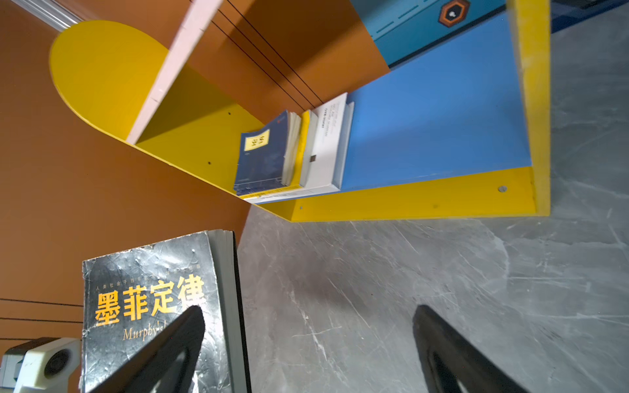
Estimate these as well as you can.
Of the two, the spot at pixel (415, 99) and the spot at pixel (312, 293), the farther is the spot at pixel (312, 293).
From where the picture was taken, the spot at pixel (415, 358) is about 32.0 centimetres away.
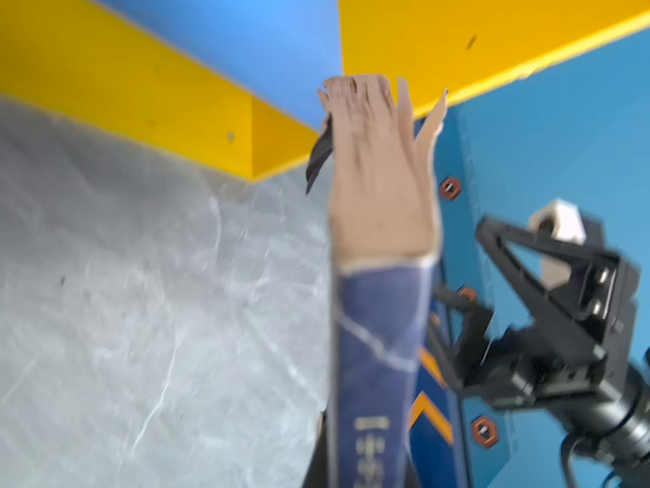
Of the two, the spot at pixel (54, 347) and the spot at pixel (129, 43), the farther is the spot at pixel (129, 43).
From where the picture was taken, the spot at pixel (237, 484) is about 38.4 centimetres away.
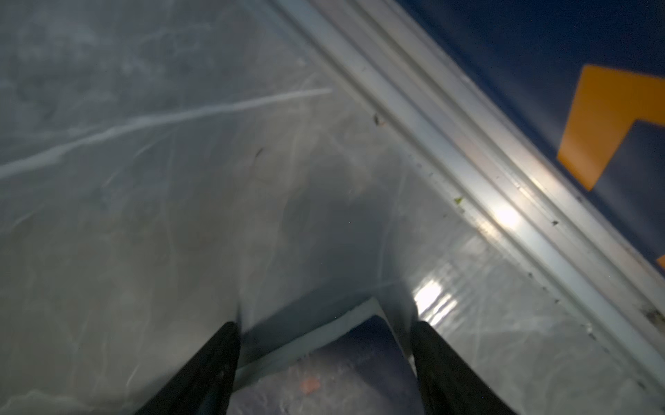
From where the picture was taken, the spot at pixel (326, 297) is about 9.5 centimetres away.
